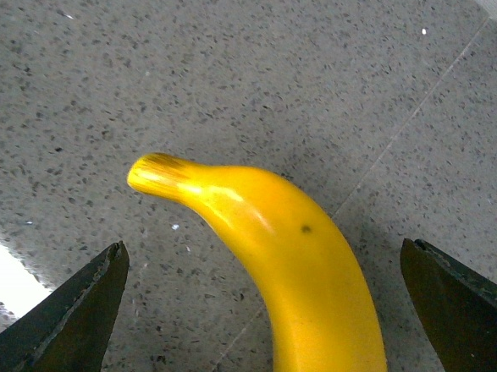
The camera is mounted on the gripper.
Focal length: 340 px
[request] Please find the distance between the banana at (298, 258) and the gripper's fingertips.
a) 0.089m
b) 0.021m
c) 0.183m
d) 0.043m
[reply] b
